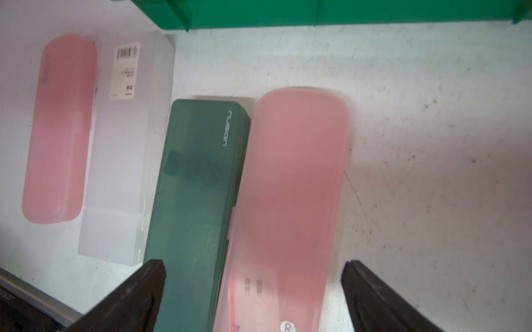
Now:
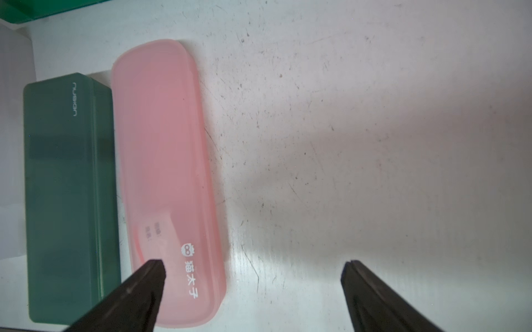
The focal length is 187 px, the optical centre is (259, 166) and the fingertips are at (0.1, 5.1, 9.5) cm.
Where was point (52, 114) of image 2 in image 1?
[198, 135]
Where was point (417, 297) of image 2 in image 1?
out of view
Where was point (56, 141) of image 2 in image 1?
[197, 164]
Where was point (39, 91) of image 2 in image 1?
[190, 110]
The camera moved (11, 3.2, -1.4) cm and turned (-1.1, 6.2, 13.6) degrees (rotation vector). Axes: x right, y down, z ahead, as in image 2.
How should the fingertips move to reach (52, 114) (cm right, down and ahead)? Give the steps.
In image 1: (198, 135)
Lens distortion: small
Without the rotation = (198, 135) rotated by (1.1, -6.2, -13.6) degrees = (168, 148)
Shift in x = 168 - 52 = 116 px
Pixels from centre = 168 - 259 = -91 px
Depth = (focal length × move right - pixels from centre × move ahead) / shift = (187 × 11 - (-91) × (-1.4)) / 116 = (2057 - 127.4) / 116 = 1929.6 / 116 = 16.6 cm
Right of the camera ≈ -18.5 cm
Down from the camera ≈ -4.3 cm
From the fingertips = (right, down, depth) - fingertips = (-18.5, -4.3, 16.6) - (0.1, 5.1, 9.5) = (-18.6, -9.4, 7.1) cm
If I closed now, would that point be between the fingertips? no
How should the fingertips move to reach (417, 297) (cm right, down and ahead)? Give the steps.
In image 1: out of view, so can't triangulate
Depth ≈ 13.6 cm
Right of the camera ≈ 11.5 cm
Down from the camera ≈ 9.0 cm
From the fingertips = (right, down, depth) - fingertips = (11.5, 9.0, 13.6) - (0.1, 5.1, 9.5) = (11.4, 3.9, 4.1) cm
If I closed now, would that point be between the fingertips? no
